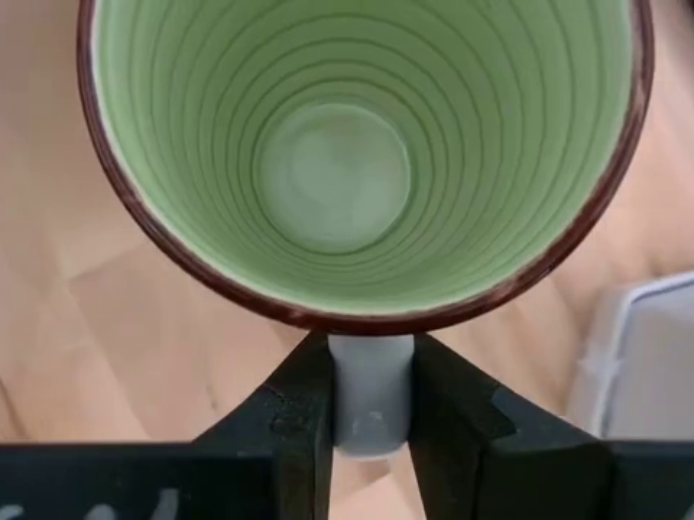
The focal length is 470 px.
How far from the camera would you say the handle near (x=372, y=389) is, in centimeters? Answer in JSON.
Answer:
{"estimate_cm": 8.9}
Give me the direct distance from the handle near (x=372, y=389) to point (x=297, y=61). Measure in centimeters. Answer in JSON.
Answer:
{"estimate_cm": 9.0}
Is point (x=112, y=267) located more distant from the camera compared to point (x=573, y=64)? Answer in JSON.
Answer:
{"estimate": true}
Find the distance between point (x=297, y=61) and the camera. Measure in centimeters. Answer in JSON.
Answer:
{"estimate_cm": 12.7}
